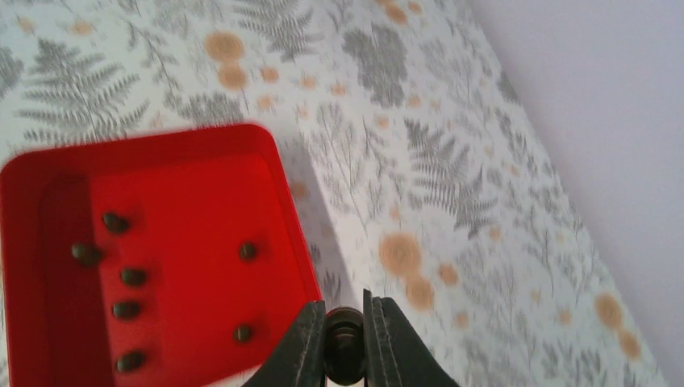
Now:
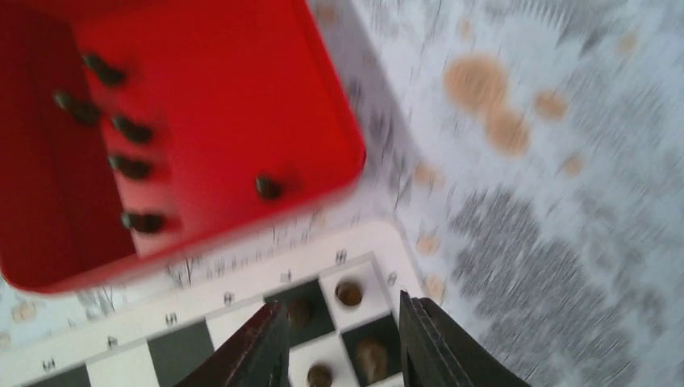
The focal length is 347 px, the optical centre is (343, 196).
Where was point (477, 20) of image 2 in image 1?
[403, 207]
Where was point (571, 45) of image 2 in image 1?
[462, 231]
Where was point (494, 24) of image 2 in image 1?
[415, 209]
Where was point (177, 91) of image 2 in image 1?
[173, 242]
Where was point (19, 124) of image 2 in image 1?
[30, 269]
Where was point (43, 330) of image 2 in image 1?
out of view
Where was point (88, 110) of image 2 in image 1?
[93, 256]
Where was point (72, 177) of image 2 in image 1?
[63, 315]
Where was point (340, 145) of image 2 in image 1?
[301, 298]
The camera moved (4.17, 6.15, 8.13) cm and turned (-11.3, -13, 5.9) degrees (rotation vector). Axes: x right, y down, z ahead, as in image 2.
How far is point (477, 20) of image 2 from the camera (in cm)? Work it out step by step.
In image 1: (403, 207)
Lens distortion: small
Without the rotation = (403, 207) rotated by (11.3, 13, -5.9) degrees = (488, 125)
Disparity in y = 125 − 20 = 105 px
Pixels from centre = 125 − 196 = -71 px
Depth = (focal length × move down − pixels from centre × move ahead) ÷ disparity = (347 × 6.15 − (-71) × 8.13) ÷ 105 = (2134.05 − (-577.23)) ÷ 105 = 2711.28 ÷ 105 = 25.8 cm
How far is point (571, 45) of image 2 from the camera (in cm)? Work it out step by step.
In image 1: (462, 231)
Lens distortion: small
Without the rotation = (462, 231) rotated by (11.3, 13, -5.9) degrees = (560, 144)
Disparity in y = 144 − 45 = 99 px
Pixels from centre = 144 − 196 = -52 px
Depth = (focal length × move down − pixels from centre × move ahead) ÷ disparity = (347 × 6.15 − (-52) × 8.13) ÷ 99 = (2134.05 − (-422.76)) ÷ 99 = 2556.81 ÷ 99 = 25.8 cm
